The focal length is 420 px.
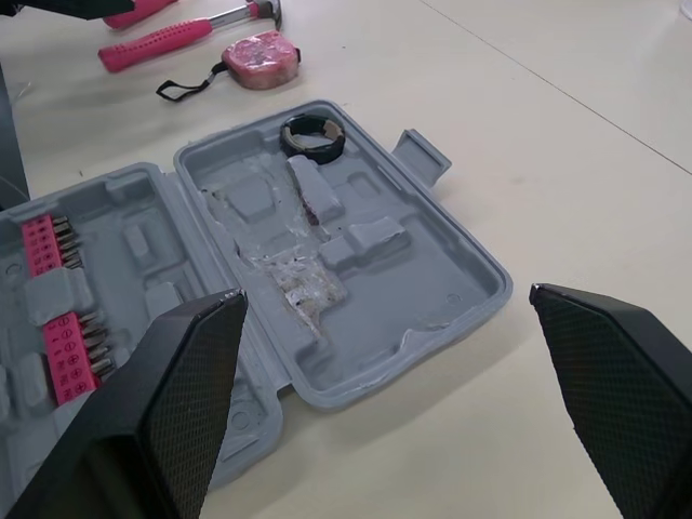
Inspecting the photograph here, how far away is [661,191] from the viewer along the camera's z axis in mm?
281

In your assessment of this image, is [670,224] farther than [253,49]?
No

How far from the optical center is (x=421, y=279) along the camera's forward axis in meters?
0.230

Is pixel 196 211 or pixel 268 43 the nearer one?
pixel 196 211

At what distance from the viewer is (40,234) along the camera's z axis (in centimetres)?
24.1

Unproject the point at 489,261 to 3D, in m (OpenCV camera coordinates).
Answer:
(0.073, -0.001, 0.220)

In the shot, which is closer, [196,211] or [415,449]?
[415,449]

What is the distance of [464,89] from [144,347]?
35.1cm

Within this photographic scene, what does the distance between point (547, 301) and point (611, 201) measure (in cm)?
22.8

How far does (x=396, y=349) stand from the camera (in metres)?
0.203

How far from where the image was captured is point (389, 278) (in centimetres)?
23.1

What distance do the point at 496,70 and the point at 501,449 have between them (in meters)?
0.318

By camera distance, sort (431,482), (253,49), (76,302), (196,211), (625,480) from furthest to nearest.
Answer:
(253,49)
(196,211)
(76,302)
(431,482)
(625,480)

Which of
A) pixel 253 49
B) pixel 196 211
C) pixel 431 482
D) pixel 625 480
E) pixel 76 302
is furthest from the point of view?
pixel 253 49

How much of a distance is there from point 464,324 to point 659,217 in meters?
0.169

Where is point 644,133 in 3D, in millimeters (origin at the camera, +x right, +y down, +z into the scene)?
(223, -97, 317)

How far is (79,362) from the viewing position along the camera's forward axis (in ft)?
0.637

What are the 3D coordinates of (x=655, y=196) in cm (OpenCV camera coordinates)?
(20.3, -4.4, 27.9)

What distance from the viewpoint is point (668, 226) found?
0.263 m

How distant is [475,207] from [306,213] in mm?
107

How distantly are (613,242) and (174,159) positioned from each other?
27.7 cm

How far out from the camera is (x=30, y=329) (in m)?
0.212

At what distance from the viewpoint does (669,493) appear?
62 mm
